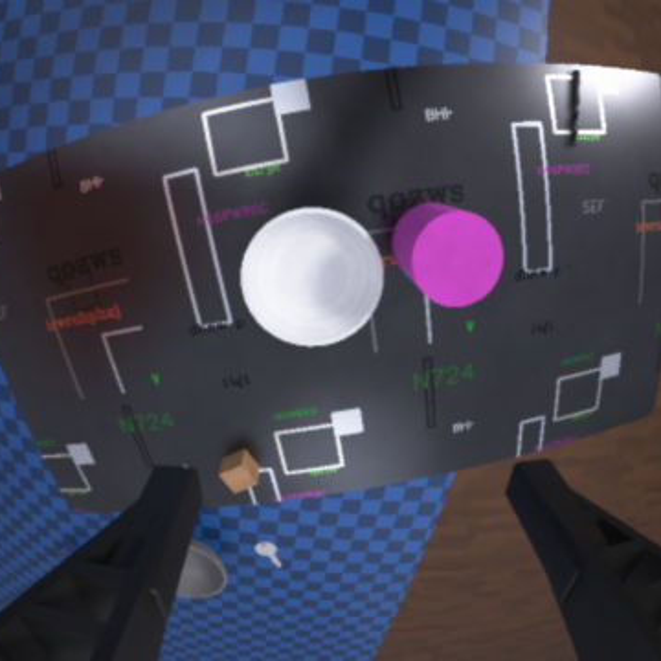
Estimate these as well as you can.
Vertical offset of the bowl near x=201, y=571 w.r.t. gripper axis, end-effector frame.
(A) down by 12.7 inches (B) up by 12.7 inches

A

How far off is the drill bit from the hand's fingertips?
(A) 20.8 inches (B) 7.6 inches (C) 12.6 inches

C

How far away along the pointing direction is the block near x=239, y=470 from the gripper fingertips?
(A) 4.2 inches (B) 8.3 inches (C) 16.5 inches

B

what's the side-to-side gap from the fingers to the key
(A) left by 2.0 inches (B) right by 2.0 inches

A

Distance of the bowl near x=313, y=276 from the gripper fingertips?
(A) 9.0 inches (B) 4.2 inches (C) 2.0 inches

A

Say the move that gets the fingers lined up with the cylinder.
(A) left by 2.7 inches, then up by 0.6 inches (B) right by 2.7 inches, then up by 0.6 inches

B

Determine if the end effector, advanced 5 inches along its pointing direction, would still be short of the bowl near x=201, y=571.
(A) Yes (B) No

A

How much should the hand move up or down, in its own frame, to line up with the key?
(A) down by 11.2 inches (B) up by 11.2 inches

A

